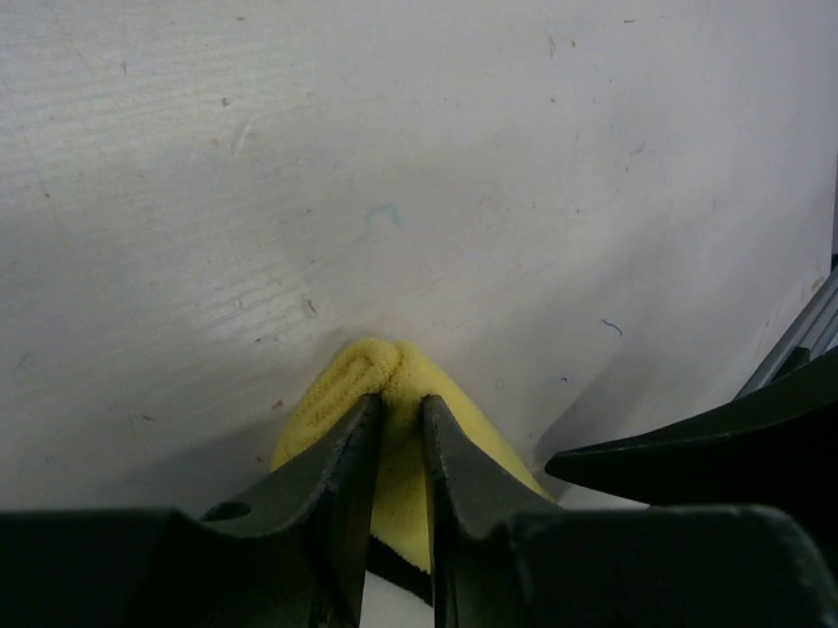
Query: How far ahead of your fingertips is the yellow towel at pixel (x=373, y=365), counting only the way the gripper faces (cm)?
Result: 0.8
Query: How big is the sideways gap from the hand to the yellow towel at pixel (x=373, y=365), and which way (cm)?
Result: left by 0.7
